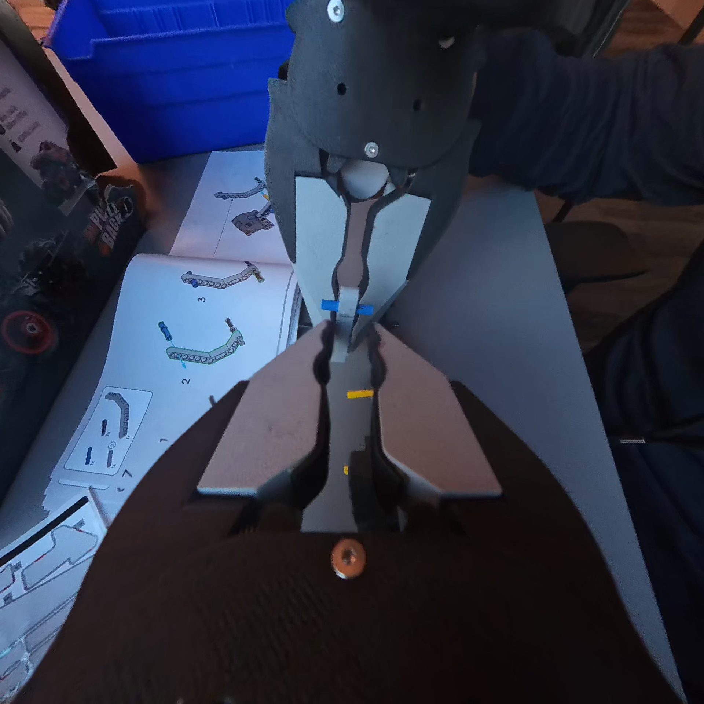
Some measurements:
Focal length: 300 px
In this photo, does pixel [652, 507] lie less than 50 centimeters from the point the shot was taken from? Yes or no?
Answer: Yes.
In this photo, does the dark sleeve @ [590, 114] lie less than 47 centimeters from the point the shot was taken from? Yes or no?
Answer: Yes.
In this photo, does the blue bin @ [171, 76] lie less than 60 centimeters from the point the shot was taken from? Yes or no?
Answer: Yes.
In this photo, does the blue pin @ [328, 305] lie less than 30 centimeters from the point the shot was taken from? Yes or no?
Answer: Yes.
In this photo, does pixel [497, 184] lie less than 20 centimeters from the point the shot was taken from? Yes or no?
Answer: No.
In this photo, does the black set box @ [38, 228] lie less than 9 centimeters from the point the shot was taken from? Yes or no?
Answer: No.
